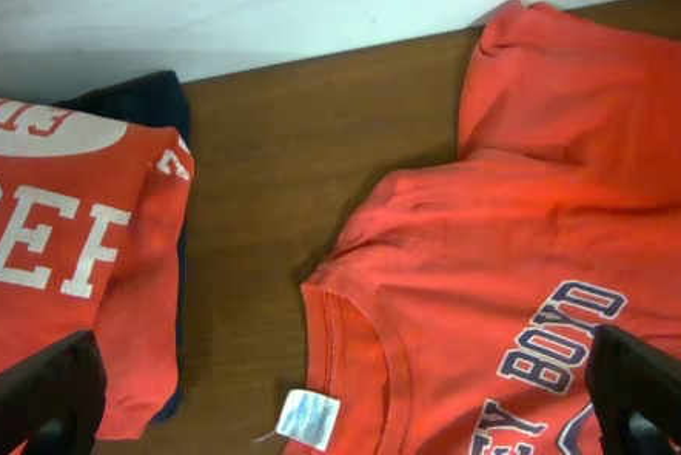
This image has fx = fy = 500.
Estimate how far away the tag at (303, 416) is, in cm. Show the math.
True size ≈ 3.7 cm
Endpoints: (282, 409), (333, 426)
Size in pixels = √((333 - 282)² + (426 - 409)²) = 54 px
Depth = focal length · true size / size in pixels = 500 · 3.7 / 54 = 34.3 cm
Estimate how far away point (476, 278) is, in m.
0.361
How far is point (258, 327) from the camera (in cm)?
36.6
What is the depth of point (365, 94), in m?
0.422
